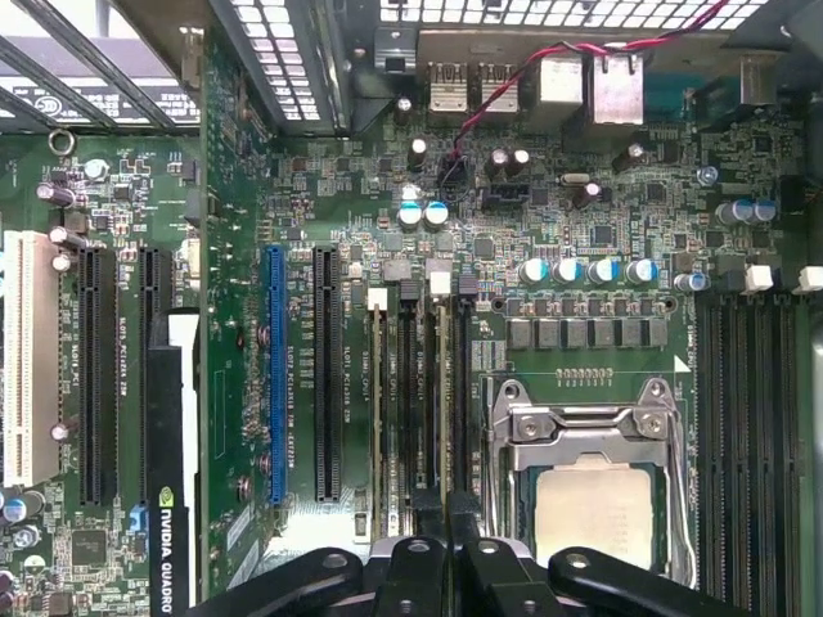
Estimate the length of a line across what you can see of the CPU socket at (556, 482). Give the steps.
True span ≈ 7.5 cm
Edge pixels: (483, 483), (684, 481)
Span in pixels = √((684 − 483)² + (483 − 481)²) = 201 px
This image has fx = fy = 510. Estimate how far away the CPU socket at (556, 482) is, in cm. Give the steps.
Distance = focal length × true span ÷ span in pixels = 510 × 7.5 ÷ 201 = 19.0 cm
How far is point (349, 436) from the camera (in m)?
0.187
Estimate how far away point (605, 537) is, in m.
0.183
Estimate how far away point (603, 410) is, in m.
0.187
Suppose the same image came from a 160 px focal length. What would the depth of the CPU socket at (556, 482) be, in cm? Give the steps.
Distance = focal length × true span ÷ span in pixels = 160 × 7.5 ÷ 201 = 6.0 cm
